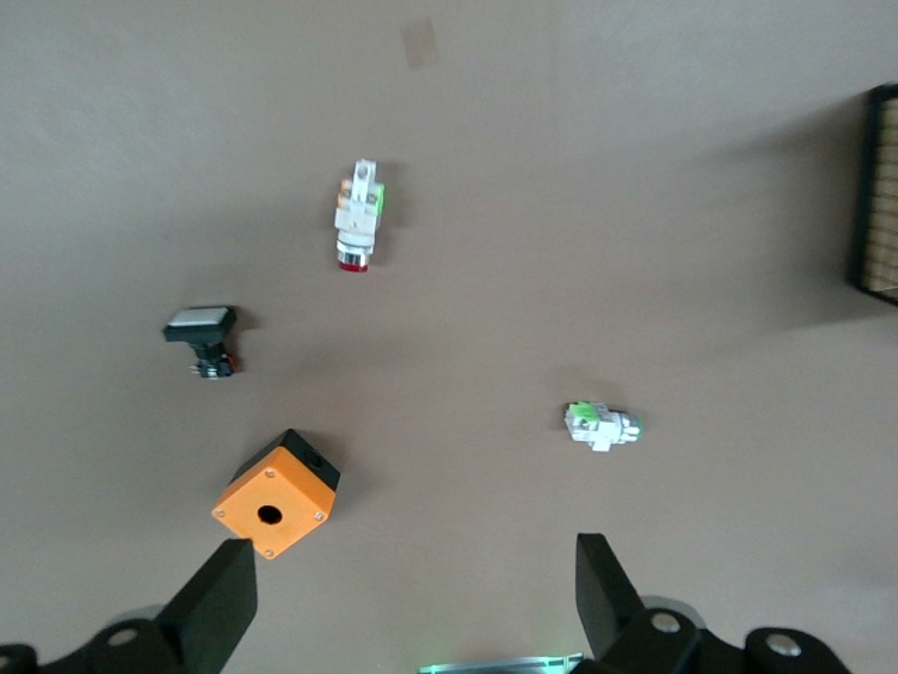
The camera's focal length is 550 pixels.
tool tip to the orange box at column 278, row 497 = 33.1 centimetres.
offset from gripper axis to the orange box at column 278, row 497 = 13.8 centimetres to the left; 9.4 centimetres down.
